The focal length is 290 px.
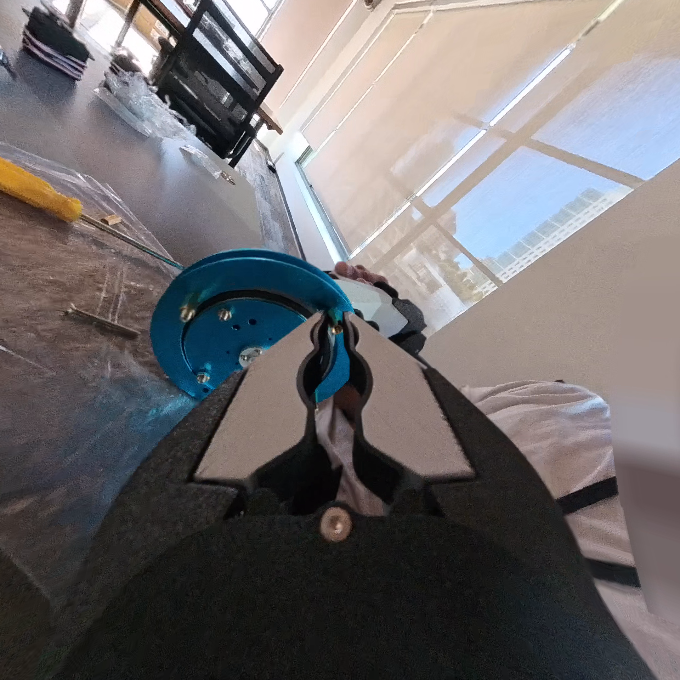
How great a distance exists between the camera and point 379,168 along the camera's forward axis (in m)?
2.895

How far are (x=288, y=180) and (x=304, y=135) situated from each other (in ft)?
3.427

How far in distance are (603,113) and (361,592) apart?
2492 millimetres

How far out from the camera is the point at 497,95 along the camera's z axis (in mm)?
2157

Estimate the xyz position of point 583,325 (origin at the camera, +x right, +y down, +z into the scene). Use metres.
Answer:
(1.029, -0.061, 1.205)

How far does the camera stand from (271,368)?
9.4 cm

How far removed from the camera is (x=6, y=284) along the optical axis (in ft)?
0.491

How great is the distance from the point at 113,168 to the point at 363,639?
0.390 meters

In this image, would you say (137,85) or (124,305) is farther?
(137,85)

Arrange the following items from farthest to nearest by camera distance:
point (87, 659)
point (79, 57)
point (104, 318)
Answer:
point (79, 57) → point (104, 318) → point (87, 659)

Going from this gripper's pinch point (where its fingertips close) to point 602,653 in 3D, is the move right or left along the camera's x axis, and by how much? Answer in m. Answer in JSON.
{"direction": "right", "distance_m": 0.036}

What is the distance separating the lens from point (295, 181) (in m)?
4.002

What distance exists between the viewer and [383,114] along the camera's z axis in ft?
10.514

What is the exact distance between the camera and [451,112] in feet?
8.003

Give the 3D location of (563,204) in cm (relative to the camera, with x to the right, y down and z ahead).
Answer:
(122.7, -74.3, 156.8)

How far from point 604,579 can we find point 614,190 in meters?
1.906

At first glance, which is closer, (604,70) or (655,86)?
(655,86)

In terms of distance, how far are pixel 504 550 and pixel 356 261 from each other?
270.5 cm

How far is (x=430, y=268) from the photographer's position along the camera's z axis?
2039 millimetres

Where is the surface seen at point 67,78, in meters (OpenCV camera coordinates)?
(-0.303, -0.291, 0.317)

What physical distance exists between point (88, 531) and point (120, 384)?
0.238ft

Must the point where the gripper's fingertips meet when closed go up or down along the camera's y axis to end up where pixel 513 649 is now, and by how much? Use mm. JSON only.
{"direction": "down", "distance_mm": 56}

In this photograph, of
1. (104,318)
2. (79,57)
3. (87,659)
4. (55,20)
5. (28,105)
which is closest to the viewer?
(87,659)

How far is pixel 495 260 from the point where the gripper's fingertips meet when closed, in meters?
1.887

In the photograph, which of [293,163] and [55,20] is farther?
[293,163]

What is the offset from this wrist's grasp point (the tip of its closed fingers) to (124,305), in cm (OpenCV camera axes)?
(-14.7, -0.9, 4.2)

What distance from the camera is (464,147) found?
220.7 cm
